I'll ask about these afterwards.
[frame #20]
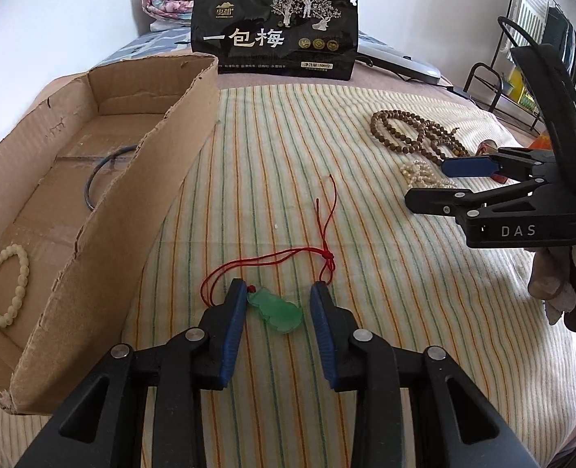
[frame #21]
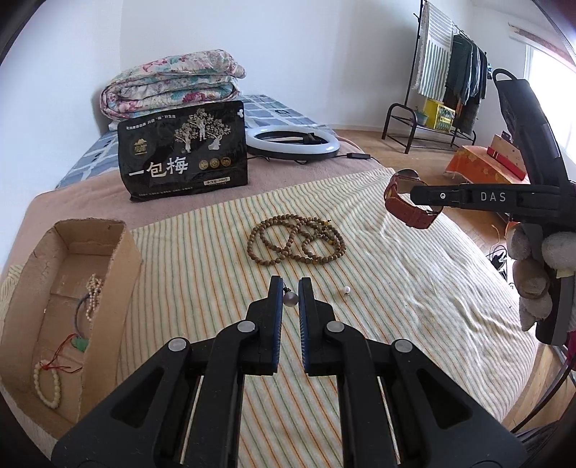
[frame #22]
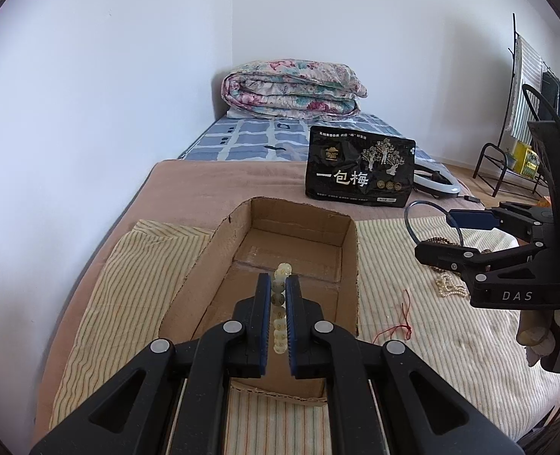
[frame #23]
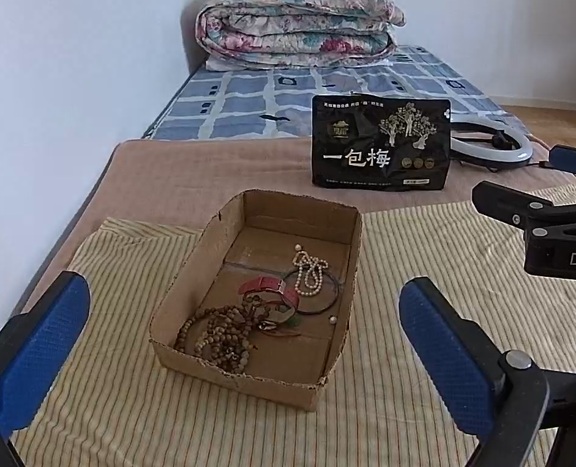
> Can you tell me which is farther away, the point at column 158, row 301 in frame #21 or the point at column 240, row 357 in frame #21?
point at column 158, row 301 in frame #21
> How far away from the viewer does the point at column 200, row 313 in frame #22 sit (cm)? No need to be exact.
25
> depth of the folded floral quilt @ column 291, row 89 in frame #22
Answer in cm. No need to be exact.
101
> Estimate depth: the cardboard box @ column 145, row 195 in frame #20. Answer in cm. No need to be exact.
10
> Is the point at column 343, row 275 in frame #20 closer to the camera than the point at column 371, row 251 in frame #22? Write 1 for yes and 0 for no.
1
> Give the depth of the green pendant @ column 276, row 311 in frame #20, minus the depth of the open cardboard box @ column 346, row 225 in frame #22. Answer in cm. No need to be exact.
-22
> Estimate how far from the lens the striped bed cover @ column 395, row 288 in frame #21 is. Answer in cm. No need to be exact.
25
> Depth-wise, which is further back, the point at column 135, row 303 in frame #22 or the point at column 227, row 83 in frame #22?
point at column 227, row 83 in frame #22
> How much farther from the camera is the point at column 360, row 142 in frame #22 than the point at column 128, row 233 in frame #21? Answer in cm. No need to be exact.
23
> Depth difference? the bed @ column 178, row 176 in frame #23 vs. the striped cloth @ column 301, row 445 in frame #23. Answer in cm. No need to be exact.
34
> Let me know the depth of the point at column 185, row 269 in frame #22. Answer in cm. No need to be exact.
31
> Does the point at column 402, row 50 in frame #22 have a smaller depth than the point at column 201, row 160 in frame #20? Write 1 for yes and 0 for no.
0
